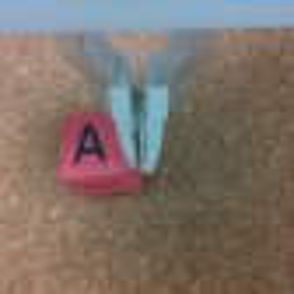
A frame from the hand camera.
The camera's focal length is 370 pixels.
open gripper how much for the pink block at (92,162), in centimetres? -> 3.0 cm
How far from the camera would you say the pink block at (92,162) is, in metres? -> 0.172 m
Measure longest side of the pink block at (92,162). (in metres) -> 0.043 m
